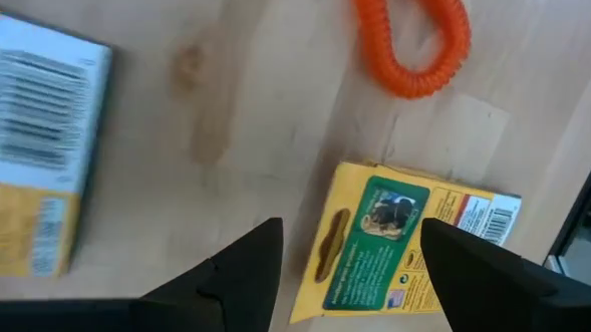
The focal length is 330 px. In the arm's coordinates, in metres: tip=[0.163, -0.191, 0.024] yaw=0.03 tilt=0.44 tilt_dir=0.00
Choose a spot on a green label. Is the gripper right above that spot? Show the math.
Green label: pixel (386, 254)
Going straight down, the gripper lands at: (332, 208)
Gap right in the picture ≈ 0.027 m
Gap up in the picture ≈ -0.029 m
Picture right, in the arm's axes = (cos(yaw), sin(yaw)) = (cos(0.03), sin(0.03)) = (1.000, 0.030)
Picture up, in the arm's axes = (-sin(yaw), cos(yaw)) = (-0.030, 1.000)
Move = gap right × picture right + gap up × picture up = 0.027 × (1.000, 0.030) + (-0.029) × (-0.030, 1.000) = (0.028, -0.028) m
Goal = tip + move = (0.163, -0.191) + (0.028, -0.028) = (0.191, -0.219) m
Distance to move = √(0.028² + (-0.028)²) = 0.040 m
Lined up (within 0.02 m)? 0.040 ≥ 0.02, so no
